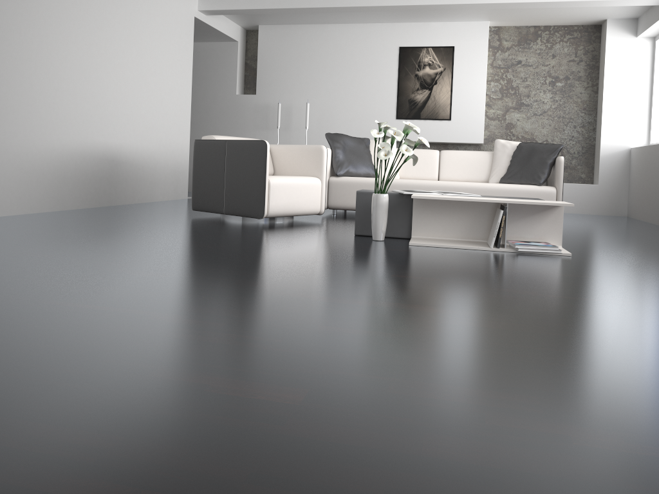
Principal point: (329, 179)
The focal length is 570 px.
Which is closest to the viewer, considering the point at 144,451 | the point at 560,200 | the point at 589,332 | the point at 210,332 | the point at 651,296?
the point at 144,451

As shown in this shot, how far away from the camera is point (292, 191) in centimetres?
459

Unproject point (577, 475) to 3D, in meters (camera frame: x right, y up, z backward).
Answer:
(0.40, -0.48, -0.91)

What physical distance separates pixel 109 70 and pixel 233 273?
3712 mm

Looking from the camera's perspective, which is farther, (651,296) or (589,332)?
(651,296)

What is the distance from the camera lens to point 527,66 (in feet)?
25.3

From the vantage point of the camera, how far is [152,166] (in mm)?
6232

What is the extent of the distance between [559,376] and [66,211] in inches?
176

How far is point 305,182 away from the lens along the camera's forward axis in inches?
185

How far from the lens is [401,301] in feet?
6.72

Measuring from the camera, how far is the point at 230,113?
843cm

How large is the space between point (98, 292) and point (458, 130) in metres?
6.31

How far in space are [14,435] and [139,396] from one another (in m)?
0.23

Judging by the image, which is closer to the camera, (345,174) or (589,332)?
(589,332)

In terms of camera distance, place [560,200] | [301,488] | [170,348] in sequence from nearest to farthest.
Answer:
[301,488], [170,348], [560,200]

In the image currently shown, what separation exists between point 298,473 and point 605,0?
20.9ft

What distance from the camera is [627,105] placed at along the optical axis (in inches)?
282

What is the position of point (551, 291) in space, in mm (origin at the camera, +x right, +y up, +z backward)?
(924, -466, -2355)

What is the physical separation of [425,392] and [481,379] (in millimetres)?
169

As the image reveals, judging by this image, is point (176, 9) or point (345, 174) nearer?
point (345, 174)

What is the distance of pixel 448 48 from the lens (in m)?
7.67

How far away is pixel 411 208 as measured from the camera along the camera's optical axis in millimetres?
3897

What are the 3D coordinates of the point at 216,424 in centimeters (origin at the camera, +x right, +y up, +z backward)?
(-21, -45, -103)
